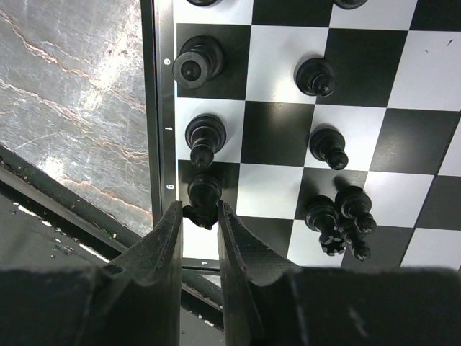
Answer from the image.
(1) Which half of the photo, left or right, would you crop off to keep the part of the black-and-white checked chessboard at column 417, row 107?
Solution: left
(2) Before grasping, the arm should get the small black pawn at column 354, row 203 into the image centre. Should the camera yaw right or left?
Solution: right
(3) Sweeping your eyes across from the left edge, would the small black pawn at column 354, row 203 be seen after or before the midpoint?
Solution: after
